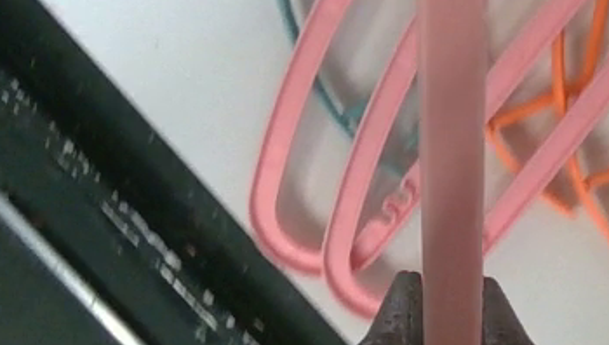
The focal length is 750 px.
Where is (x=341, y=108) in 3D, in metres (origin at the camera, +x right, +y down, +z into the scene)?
(0.022, -0.035, 0.421)

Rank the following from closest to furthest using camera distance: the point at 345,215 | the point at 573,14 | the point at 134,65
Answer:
the point at 573,14
the point at 345,215
the point at 134,65

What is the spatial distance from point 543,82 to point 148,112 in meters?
0.218

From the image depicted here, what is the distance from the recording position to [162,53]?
43.4 cm

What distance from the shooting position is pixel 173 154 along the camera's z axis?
444mm

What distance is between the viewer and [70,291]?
1.488ft

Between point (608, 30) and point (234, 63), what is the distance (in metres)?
0.206

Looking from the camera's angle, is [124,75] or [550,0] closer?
[550,0]

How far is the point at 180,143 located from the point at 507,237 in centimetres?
19.0

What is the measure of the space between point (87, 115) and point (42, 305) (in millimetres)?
110

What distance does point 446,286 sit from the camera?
8.7 centimetres

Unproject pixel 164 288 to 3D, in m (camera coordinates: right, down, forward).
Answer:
(-0.076, 0.066, 0.447)

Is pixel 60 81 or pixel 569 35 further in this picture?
pixel 60 81

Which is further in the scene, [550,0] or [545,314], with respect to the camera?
[545,314]

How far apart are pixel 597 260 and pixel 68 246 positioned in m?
0.300

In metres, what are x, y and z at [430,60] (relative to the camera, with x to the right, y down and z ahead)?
(0.013, -0.011, 0.075)

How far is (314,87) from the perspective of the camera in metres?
0.415

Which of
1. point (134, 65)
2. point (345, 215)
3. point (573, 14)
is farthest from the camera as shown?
point (134, 65)

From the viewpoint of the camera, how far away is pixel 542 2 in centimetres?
39.7

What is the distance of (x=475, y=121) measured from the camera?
0.077 meters

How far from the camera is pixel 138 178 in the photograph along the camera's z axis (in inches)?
17.69

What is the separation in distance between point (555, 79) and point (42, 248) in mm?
298

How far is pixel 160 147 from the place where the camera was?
1.458 feet
